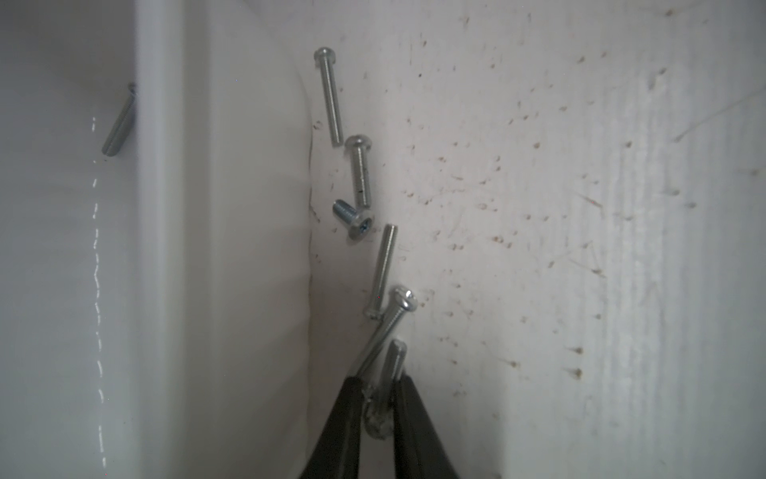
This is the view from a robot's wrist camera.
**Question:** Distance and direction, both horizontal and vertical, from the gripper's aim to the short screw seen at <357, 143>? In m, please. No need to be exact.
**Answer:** left by 0.01 meters, up by 0.07 meters

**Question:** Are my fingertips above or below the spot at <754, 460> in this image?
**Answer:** above

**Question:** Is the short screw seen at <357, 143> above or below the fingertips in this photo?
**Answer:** above

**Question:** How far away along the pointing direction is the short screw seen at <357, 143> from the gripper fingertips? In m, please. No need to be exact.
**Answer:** 0.04 meters

